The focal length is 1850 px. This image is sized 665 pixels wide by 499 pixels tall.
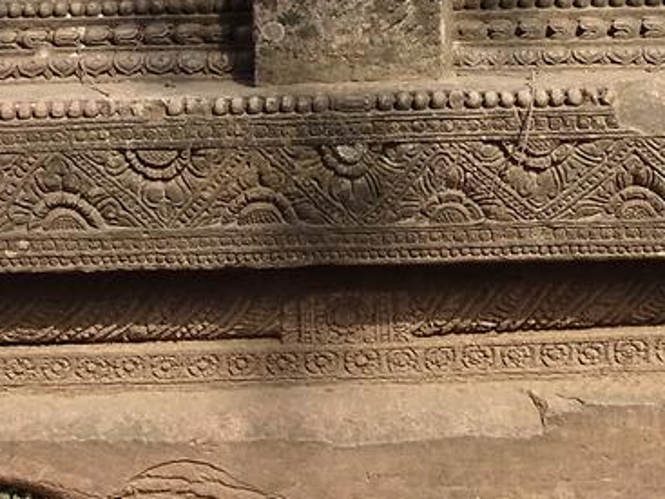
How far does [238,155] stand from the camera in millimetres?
3381

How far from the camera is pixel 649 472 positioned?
3.64 meters

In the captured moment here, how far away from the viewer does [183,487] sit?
3.68m

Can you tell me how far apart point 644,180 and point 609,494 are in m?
0.68

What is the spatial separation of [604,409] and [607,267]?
0.89 ft

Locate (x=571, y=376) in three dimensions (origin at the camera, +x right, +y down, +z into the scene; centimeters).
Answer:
(47, 25, 366)

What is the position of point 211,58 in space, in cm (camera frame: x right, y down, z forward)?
(-23, -36, 346)

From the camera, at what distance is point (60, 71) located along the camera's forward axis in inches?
137

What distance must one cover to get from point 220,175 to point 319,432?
0.57 m

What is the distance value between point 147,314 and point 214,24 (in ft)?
1.95

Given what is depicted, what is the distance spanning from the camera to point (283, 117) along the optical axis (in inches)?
132

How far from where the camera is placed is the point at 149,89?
11.2 feet

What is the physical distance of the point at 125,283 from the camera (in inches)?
144

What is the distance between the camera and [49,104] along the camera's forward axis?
339cm

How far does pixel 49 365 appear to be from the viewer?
370 cm

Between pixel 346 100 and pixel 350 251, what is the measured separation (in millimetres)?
290

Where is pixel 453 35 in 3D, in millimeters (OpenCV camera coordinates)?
(227, -400, 3460)

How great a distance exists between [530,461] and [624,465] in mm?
186
